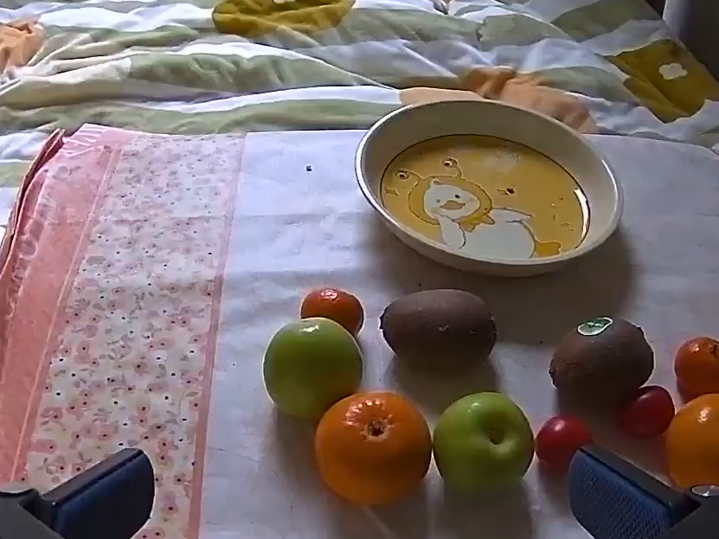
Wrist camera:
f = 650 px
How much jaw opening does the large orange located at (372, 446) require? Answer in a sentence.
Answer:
The real-world width of the large orange located at (372, 446) is close to 58 mm.
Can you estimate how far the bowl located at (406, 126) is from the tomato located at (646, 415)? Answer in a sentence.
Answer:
The tomato located at (646, 415) and the bowl located at (406, 126) sit about 301 mm from each other.
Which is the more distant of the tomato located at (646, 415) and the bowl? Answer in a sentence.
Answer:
In this photo, of the tomato located at (646, 415) and the bowl, the more distant one is the bowl.
